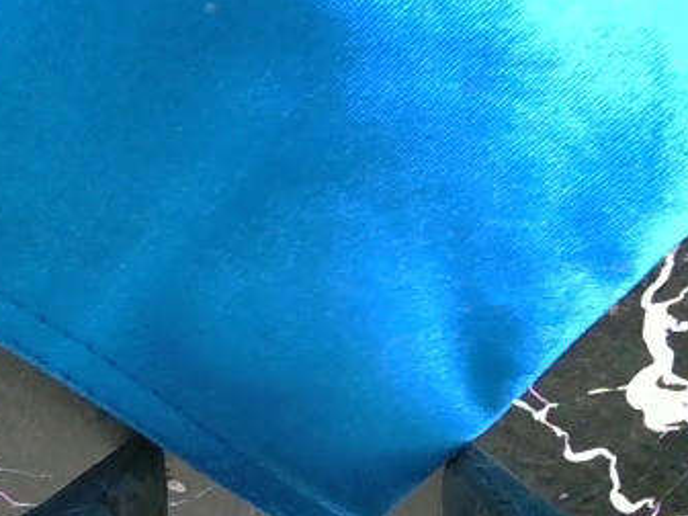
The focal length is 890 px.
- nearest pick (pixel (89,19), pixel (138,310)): pixel (89,19)
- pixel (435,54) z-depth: 4.3 inches
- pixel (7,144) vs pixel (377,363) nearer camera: pixel (7,144)
